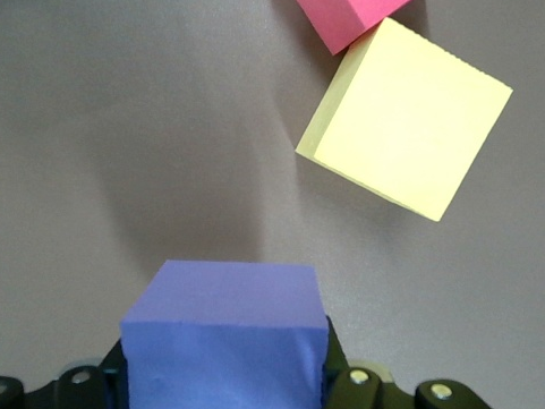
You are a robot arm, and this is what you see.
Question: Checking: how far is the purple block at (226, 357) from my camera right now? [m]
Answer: The depth is 0.124 m.

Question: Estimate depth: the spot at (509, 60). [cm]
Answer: 23.6 cm from the camera.

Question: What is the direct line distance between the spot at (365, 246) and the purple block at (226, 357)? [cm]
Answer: Estimated: 14.0 cm.

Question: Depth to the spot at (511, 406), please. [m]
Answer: It's 0.270 m away.

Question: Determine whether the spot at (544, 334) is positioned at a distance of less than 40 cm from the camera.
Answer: Yes

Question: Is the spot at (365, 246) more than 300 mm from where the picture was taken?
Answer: No

